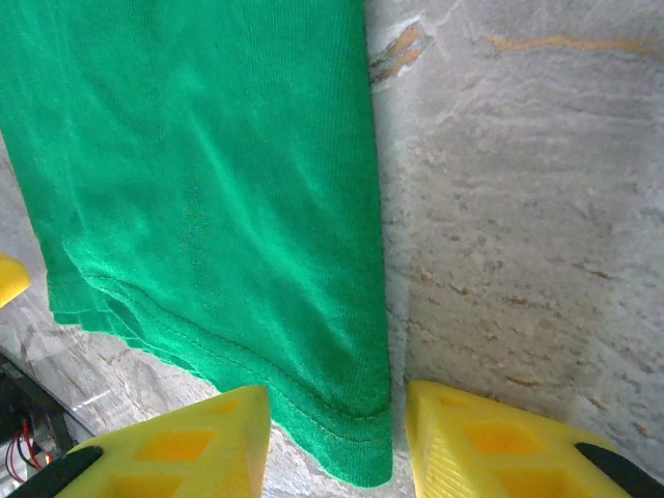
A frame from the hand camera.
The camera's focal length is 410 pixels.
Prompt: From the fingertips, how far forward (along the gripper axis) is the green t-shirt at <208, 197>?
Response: 3.5 cm forward.

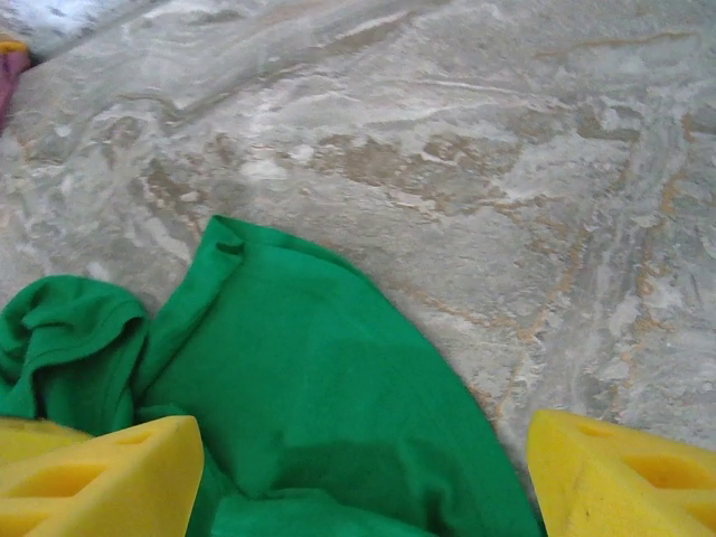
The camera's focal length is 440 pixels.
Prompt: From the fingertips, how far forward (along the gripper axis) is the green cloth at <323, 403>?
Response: 9.2 cm forward.

